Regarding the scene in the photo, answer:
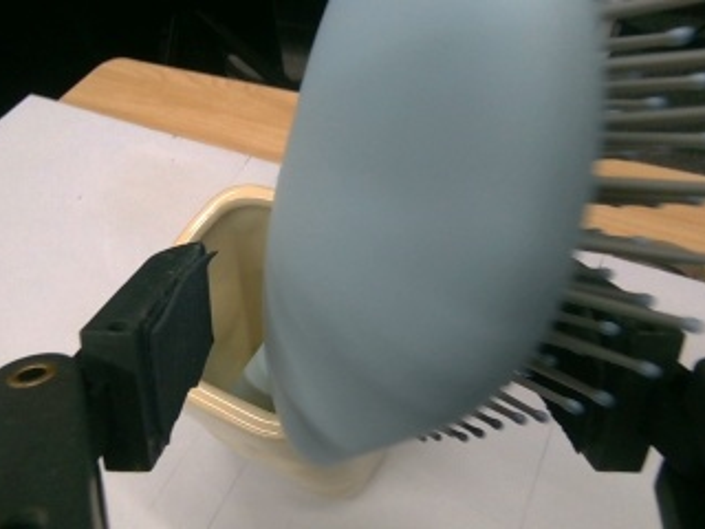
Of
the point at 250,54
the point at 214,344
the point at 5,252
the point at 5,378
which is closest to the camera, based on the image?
the point at 5,378

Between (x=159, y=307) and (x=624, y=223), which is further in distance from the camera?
(x=624, y=223)

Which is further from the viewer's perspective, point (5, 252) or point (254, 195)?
point (5, 252)

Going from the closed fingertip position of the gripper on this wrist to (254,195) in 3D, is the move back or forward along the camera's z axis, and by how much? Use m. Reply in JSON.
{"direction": "forward", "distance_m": 0.068}

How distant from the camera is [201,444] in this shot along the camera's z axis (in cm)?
23.5

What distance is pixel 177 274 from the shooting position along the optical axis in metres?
0.09

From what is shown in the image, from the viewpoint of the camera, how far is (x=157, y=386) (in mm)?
74

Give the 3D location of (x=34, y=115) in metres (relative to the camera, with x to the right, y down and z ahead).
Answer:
(-0.299, -0.140, 0.427)

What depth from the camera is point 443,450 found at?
0.726 ft

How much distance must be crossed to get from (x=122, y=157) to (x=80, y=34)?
1.05 metres

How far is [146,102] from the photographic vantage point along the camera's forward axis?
44.8 cm

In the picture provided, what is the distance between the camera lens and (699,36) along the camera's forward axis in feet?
4.57

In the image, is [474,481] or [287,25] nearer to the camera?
[474,481]

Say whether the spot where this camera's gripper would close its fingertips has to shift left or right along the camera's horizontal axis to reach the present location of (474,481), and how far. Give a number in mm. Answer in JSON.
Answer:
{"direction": "right", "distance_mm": 52}

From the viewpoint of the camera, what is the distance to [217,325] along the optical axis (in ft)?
0.67

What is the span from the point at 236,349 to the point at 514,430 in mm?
133

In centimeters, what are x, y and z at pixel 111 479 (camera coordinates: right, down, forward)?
(-12.0, 10.7, 22.9)

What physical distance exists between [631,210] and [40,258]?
1.292 feet

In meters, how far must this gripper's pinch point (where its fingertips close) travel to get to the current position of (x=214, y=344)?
0.12

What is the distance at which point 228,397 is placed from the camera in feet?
0.44

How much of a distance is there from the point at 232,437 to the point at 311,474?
0.03 m

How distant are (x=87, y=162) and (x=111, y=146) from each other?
0.076 ft

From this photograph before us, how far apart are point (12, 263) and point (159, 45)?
1261 mm

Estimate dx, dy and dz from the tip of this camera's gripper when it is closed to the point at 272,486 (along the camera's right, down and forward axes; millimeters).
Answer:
(-38, 97, 108)

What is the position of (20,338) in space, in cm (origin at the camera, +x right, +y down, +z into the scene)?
(-20.8, 4.7, 28.5)

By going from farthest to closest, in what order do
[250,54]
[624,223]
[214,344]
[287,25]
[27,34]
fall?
[287,25]
[250,54]
[27,34]
[624,223]
[214,344]

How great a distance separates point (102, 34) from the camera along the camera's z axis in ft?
3.98
